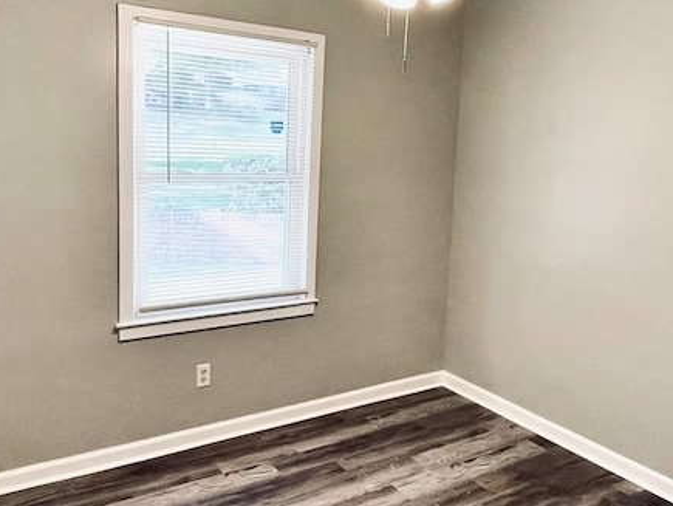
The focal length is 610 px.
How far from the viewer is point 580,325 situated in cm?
318

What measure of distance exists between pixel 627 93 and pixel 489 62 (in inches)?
35.2

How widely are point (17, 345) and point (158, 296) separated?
0.62m

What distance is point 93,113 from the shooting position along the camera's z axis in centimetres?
257

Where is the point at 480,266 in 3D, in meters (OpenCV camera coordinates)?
(0.87, 0.08, 3.71)

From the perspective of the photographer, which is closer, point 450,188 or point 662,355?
point 662,355

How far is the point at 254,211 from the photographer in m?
3.11

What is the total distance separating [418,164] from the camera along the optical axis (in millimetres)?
3623

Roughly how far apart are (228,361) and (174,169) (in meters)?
1.02

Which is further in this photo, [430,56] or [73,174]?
[430,56]

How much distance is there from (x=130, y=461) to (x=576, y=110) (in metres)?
2.80

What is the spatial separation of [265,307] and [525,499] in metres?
1.52

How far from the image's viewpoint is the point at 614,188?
2.95 meters

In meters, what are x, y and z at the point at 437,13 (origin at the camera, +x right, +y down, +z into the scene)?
(0.60, -1.42, 3.53)

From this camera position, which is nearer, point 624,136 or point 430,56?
point 624,136

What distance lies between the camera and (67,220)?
102 inches

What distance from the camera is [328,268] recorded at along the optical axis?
340 centimetres

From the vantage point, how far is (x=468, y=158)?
3711 mm

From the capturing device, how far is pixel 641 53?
2778mm

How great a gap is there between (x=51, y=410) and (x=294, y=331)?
1242mm

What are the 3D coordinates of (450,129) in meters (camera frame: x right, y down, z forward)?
(0.71, -0.77, 3.73)
